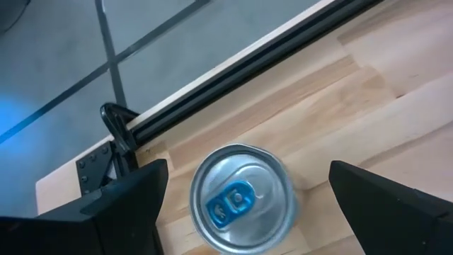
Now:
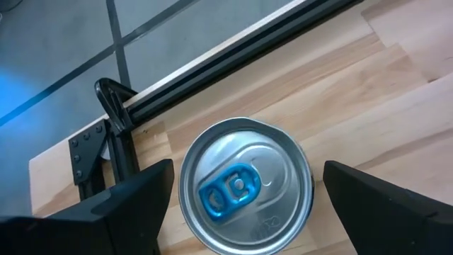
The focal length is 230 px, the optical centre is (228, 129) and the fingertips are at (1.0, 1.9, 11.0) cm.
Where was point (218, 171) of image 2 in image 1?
[220, 187]
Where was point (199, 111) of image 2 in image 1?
[198, 130]
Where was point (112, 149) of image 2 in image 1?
[118, 168]
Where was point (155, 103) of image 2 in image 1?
[156, 124]
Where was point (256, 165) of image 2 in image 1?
[251, 181]
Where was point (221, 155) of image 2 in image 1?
[222, 174]
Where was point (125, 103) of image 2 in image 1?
[128, 124]
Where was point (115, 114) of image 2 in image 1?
[120, 136]
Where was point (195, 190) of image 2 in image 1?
[203, 203]
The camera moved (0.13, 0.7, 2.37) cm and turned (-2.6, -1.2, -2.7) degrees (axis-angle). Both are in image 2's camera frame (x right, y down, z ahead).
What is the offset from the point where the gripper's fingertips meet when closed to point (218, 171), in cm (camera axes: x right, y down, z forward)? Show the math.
Match in image 1: (220, 187)
Lens distortion: small
With the camera's turn undone = (220, 187) rotated by (2.6, 1.2, 2.7) degrees = (222, 176)
Parallax in y = 176 − 171 = 5 px, too small to triangulate
Depth ≈ 9.1 cm
Right of the camera = (x − centre x) × depth / focal length = (218 − 228) × 9.1 / 230 = -0.4 cm
Down from the camera = (y − centre y) × depth / focal length = (171 − 129) × 9.1 / 230 = 1.7 cm
From the fingertips = (right, down, depth) − fingertips = (-0.4, 1.7, 9.1) − (1.0, 1.9, 11.0) = (-1.4, -0.2, -1.9) cm
Would the fingertips close on that exact spot? yes
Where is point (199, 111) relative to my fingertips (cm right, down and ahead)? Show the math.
Match in image 1: (198, 130)
Lens distortion: small
With the camera's turn undone = (198, 130) rotated by (2.6, 1.2, 2.7) degrees = (203, 118)
Parallax in y = 118 − 111 = 7 px, too small to triangulate
Depth ≈ 25.5 cm
Right of the camera = (x − centre x) × depth / focal length = (199 − 228) × 25.5 / 230 = -3.2 cm
Down from the camera = (y − centre y) × depth / focal length = (111 − 129) × 25.5 / 230 = -2.0 cm
From the fingertips = (right, down, depth) − fingertips = (-3.2, -2.0, 25.5) − (1.0, 1.9, 11.0) = (-4.2, -3.9, 14.5) cm
Would the fingertips close on that exact spot? no
